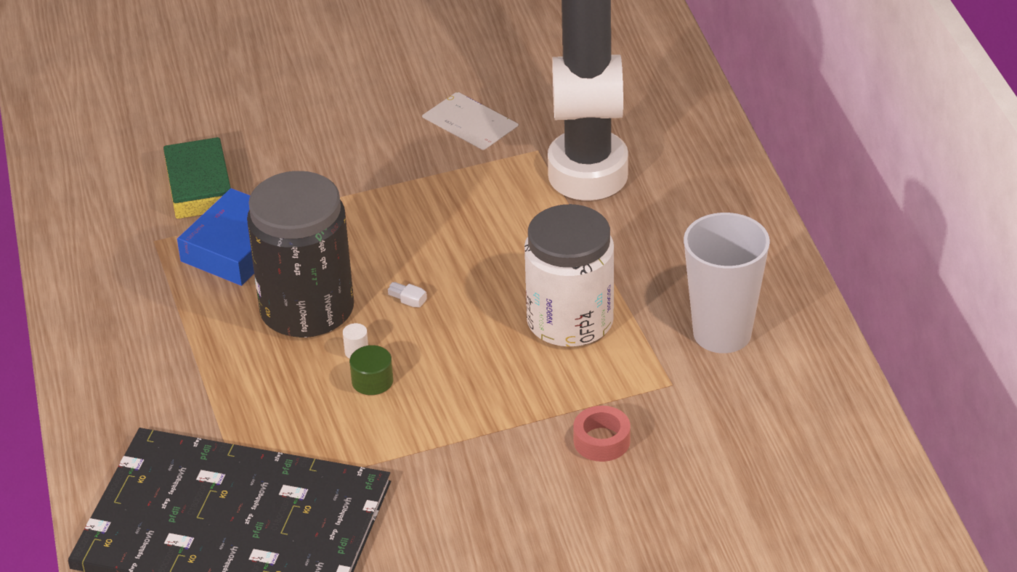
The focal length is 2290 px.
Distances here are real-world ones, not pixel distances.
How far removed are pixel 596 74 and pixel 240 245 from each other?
368 mm

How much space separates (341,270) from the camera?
2040 millimetres

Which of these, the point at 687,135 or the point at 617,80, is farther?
the point at 687,135

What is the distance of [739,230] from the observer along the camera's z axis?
2.019 m

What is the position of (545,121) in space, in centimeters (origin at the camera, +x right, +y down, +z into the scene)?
(3.8, -16.6, 230.2)

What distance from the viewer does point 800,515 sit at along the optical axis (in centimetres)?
189.5

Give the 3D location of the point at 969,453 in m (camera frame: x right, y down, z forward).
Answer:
(0.452, 0.164, 2.244)

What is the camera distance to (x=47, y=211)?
2.218 m

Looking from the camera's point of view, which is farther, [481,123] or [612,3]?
[612,3]

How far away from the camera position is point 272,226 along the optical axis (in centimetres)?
198.6

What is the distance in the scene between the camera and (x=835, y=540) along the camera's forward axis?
73.73 inches

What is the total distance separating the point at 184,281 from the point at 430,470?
343 millimetres

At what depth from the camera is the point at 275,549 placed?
1.868 metres

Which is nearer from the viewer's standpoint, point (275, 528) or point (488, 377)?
point (275, 528)

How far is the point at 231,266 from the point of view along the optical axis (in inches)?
83.29

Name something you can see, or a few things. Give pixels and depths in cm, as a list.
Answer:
- jar [569,275]: 198.9 cm

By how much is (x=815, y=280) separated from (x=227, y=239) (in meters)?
0.547

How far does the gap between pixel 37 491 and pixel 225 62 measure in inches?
29.05
